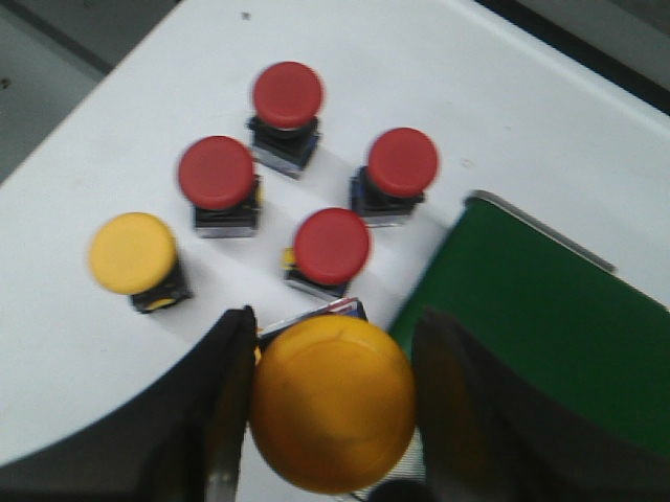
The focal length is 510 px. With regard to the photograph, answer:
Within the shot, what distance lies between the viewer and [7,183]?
0.314 m

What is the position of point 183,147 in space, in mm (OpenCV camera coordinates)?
(-98, -51, 331)

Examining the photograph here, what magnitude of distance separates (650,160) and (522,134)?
9.1 centimetres

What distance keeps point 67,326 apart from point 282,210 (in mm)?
139

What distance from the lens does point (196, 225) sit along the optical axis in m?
0.288

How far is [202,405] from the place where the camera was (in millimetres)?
80

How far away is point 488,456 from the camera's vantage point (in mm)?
79

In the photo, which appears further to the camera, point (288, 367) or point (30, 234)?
point (30, 234)

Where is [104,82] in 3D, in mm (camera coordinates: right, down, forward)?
(-152, -96, 339)

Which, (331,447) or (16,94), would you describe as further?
(16,94)

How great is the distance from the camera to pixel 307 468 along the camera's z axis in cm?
10.8

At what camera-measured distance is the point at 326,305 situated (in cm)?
30.6

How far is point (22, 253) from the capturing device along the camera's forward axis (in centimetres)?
30.2

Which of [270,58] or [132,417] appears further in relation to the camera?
[270,58]

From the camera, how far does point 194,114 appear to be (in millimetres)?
338

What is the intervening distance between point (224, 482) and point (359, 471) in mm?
29

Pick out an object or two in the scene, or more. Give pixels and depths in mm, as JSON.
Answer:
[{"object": "yellow button", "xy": [333, 403], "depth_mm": 110}, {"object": "green belt", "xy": [543, 314], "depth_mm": 249}]

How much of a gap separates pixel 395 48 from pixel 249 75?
4.12 inches
